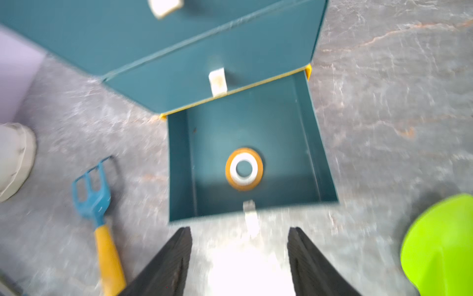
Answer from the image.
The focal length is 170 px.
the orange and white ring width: 5.4 cm
